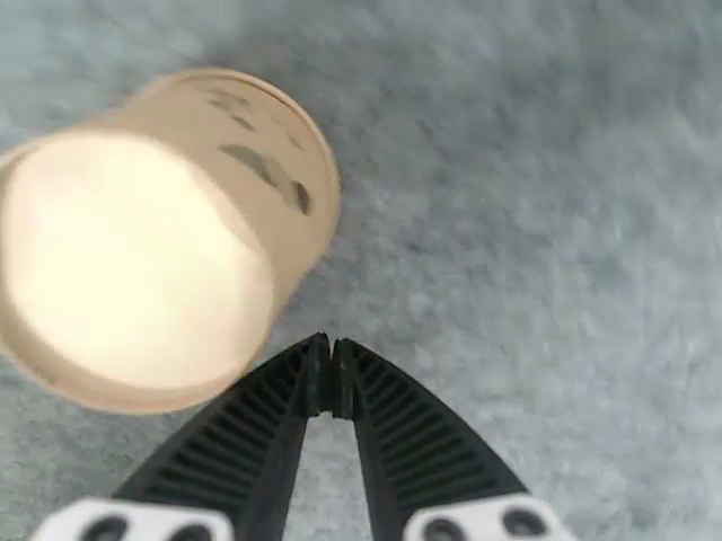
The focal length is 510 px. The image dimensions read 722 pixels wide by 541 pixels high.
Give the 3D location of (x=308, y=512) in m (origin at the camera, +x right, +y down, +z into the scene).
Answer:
(-0.027, 0.106, 0.224)

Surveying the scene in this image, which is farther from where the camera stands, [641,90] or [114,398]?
[641,90]

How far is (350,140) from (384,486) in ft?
0.39

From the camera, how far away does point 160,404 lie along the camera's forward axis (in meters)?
0.11

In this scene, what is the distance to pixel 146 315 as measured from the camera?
3.99 inches

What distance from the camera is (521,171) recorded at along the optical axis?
0.18m

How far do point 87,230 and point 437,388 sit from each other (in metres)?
0.15

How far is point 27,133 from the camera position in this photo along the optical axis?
0.17m

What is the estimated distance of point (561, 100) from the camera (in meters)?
0.18

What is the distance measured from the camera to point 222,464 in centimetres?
8.8

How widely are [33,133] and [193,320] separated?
4.43 inches

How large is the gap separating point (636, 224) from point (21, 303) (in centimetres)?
19.3

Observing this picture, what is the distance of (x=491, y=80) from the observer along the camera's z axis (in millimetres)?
172

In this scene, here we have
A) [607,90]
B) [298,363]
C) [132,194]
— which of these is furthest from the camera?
[607,90]

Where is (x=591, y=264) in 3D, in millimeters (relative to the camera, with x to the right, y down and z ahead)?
(85, -3, 196)

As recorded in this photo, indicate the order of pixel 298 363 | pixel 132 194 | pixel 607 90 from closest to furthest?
pixel 132 194, pixel 298 363, pixel 607 90

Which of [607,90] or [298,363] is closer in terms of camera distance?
[298,363]

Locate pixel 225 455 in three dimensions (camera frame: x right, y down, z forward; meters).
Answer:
(-0.026, 0.033, 0.090)

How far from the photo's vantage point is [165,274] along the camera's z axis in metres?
0.10

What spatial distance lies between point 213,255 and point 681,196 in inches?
6.86

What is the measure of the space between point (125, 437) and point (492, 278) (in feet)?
0.52

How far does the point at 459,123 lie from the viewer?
175 mm
